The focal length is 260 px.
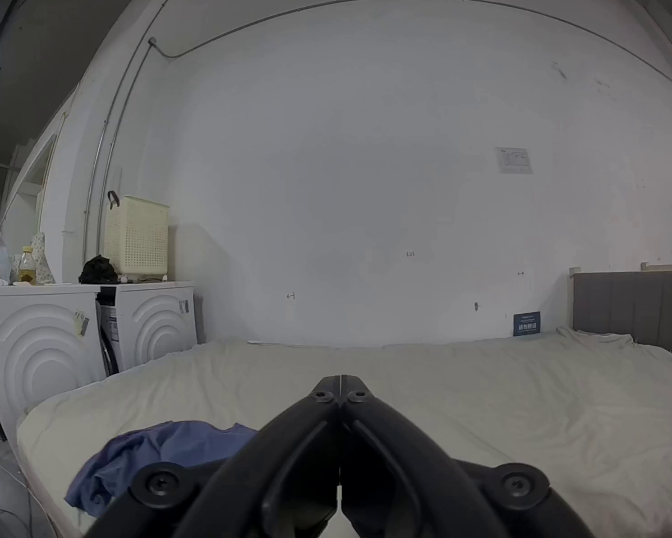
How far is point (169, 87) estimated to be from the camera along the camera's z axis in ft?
5.487

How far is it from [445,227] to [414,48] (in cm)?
127.0

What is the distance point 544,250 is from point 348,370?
121.7 centimetres

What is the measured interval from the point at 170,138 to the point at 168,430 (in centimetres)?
210.0

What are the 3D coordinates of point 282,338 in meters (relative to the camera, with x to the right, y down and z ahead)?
(-0.299, 0.389, 1.389)

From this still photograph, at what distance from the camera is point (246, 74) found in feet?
4.909

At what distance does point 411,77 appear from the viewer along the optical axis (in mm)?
1269

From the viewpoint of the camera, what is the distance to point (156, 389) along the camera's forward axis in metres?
0.626

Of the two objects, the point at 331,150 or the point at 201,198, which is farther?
the point at 201,198

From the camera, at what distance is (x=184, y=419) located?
1.639 feet

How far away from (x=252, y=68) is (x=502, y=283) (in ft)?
7.242

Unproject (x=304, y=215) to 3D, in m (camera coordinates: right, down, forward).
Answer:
(-0.175, -0.297, 1.386)

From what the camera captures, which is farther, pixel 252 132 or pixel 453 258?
pixel 252 132

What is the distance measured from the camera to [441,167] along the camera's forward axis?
4.076 feet

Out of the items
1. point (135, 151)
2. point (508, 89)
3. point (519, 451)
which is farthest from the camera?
point (135, 151)

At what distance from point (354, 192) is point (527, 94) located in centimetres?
140.2

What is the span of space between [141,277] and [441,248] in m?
1.678

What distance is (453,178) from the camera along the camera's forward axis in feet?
4.032

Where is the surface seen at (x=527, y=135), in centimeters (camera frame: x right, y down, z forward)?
(116.0, -80.1, 112.8)

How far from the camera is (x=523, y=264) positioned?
3.744 ft

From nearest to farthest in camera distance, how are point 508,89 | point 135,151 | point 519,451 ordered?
point 519,451, point 508,89, point 135,151

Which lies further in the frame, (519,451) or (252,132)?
(252,132)

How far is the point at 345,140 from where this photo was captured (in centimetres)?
134.6
